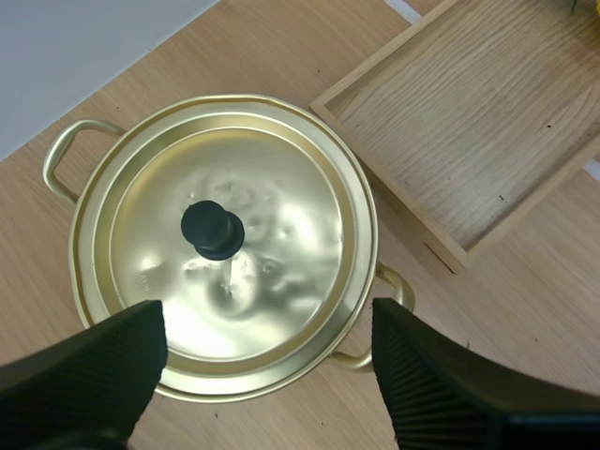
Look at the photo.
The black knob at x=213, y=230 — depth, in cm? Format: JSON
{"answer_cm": 17.4}
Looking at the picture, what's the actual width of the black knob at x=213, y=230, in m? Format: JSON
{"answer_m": 0.024}
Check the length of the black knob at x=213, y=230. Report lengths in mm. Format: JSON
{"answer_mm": 35}
